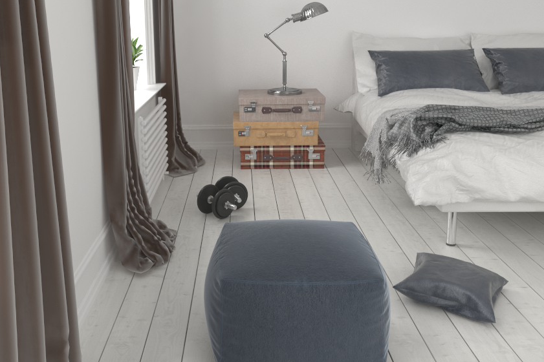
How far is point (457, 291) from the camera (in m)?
2.306
